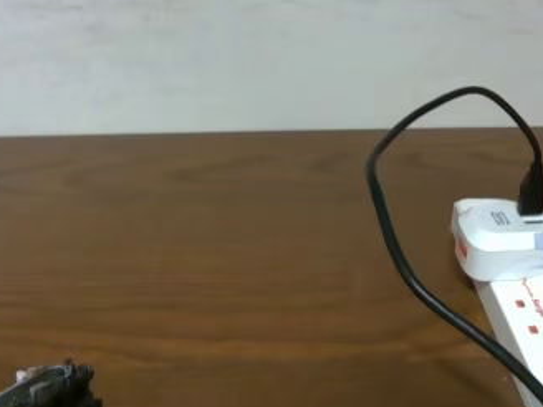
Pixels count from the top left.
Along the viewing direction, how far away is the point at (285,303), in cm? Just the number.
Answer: 36.5
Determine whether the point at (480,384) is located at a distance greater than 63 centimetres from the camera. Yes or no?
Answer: no
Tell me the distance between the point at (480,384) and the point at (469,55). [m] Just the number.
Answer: 0.393
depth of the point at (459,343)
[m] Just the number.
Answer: 0.318
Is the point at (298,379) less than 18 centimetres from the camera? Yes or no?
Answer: no
